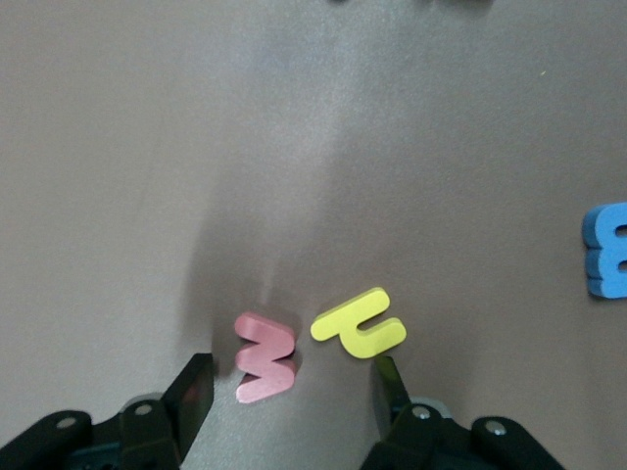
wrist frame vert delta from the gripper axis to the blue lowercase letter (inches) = up: 2.3
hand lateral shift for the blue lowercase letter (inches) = right: 4.8
